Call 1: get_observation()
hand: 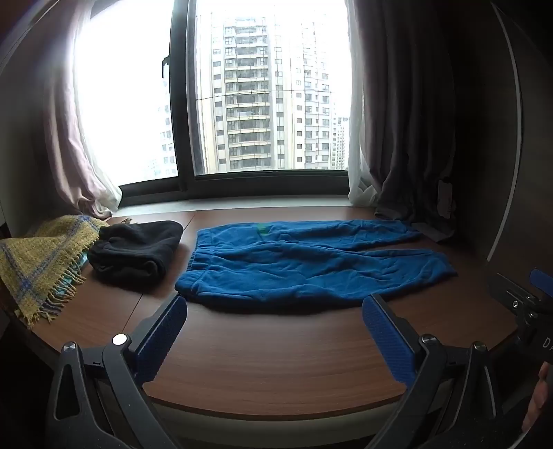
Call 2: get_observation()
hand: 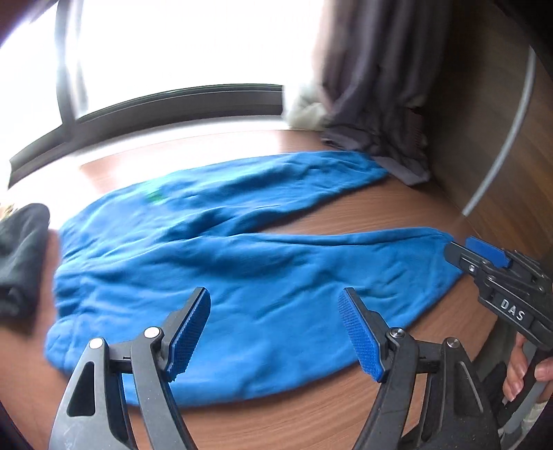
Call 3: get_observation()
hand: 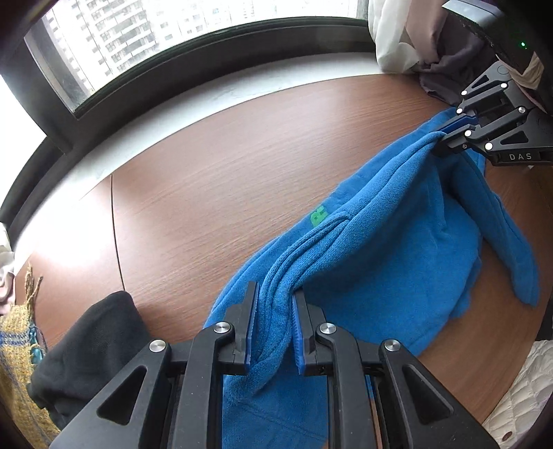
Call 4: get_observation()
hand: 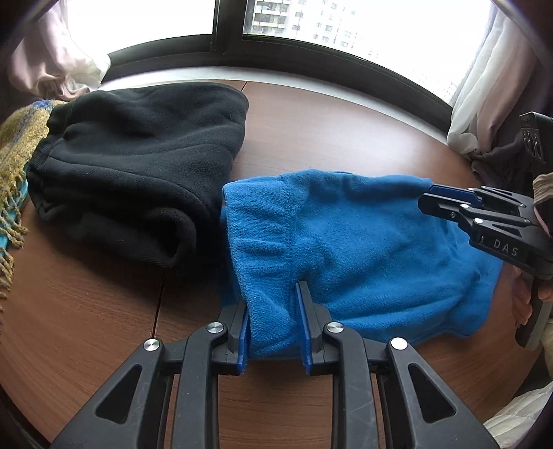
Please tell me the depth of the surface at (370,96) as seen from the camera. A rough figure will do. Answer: 429 millimetres
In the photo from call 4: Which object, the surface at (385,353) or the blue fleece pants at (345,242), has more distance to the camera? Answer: the blue fleece pants at (345,242)
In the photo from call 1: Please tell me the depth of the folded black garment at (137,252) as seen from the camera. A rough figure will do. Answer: 390 millimetres
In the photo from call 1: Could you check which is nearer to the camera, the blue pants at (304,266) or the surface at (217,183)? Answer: the blue pants at (304,266)
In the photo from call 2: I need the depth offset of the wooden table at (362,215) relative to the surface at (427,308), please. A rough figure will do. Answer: 97 millimetres
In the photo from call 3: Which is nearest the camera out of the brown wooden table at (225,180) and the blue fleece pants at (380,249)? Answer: the blue fleece pants
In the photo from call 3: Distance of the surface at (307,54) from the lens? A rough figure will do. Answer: 325 millimetres
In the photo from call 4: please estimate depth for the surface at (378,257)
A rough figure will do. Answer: 135 millimetres
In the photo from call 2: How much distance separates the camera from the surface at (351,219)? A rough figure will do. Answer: 304 millimetres
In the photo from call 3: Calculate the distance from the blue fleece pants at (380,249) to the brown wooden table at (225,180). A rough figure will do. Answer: 169 millimetres
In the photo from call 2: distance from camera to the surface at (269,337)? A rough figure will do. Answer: 178 millimetres
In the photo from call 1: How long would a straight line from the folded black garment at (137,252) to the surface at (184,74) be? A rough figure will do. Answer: 659 millimetres
